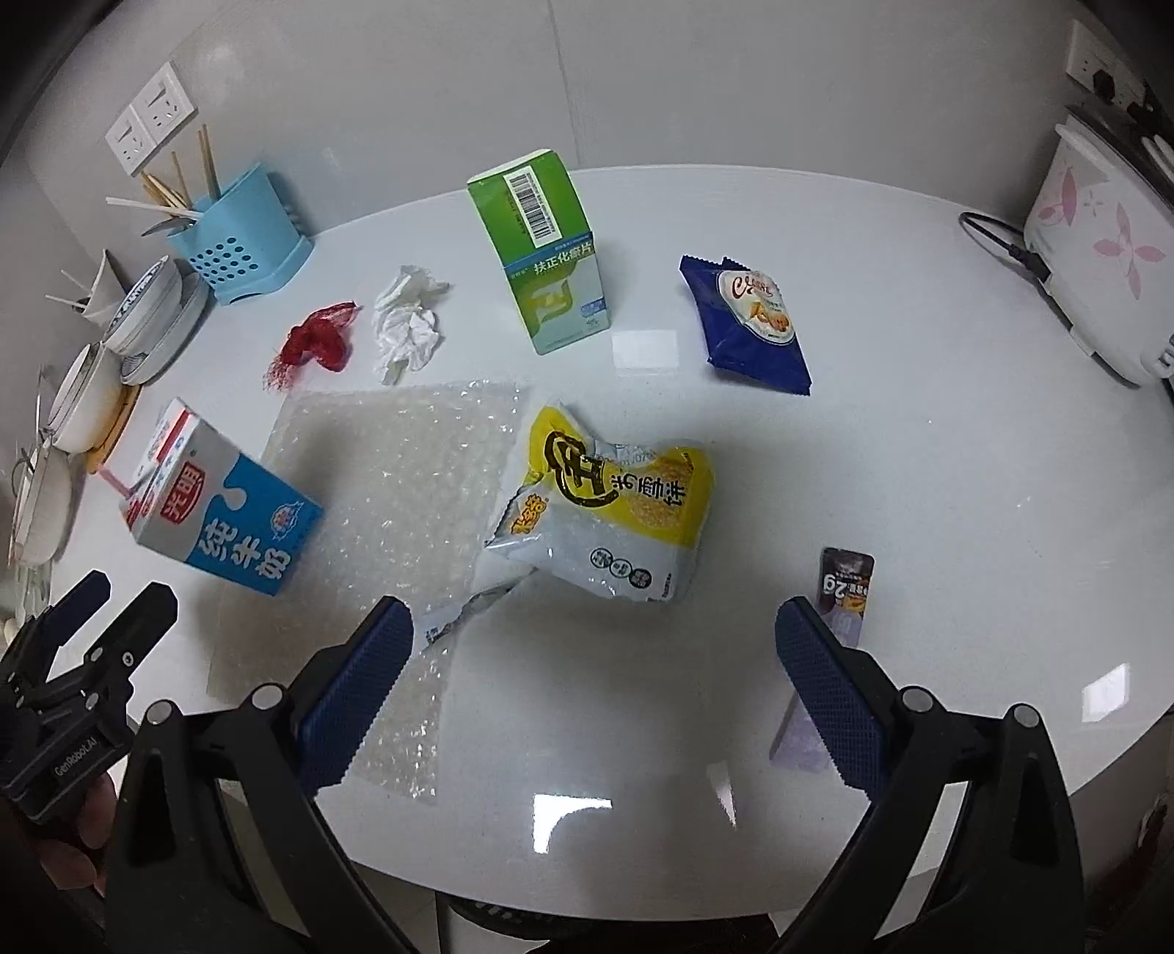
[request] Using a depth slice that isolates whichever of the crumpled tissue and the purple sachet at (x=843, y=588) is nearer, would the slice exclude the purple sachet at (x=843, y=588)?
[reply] No
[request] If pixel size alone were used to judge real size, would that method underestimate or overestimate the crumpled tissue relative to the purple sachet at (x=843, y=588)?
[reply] Underestimate
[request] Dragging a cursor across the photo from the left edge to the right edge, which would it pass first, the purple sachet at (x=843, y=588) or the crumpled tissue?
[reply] The crumpled tissue
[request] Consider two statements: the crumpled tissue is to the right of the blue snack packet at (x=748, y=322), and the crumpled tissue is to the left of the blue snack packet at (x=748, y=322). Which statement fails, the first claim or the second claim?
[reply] The first claim
